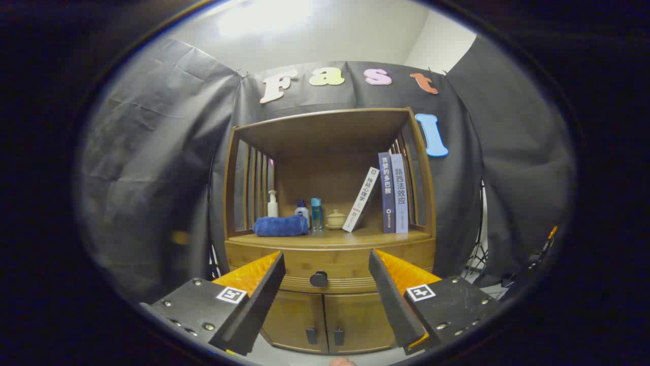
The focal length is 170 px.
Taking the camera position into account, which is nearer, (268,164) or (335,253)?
(335,253)

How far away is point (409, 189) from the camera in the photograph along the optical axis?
492mm

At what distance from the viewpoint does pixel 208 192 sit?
2.548ft

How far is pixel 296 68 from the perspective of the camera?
41.31 inches

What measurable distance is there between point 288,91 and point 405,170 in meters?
1.07

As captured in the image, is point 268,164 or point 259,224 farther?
point 268,164

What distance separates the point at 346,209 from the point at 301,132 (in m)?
0.44

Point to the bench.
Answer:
(330, 238)

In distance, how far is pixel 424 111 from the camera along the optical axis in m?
0.84

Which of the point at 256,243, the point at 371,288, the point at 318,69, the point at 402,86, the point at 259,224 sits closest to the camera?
the point at 371,288

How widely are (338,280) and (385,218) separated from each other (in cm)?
25.8

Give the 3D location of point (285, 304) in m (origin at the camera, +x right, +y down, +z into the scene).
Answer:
(-0.122, 0.366, 0.346)

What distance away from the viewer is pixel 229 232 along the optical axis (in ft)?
1.40

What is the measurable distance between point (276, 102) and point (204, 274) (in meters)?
1.37

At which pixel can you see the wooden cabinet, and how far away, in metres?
[330, 284], 0.345 metres

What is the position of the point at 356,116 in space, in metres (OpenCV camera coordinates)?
(0.086, -0.262, 0.469)

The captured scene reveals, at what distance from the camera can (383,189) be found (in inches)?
19.91

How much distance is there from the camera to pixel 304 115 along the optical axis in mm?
461

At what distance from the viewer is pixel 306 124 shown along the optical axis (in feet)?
1.68
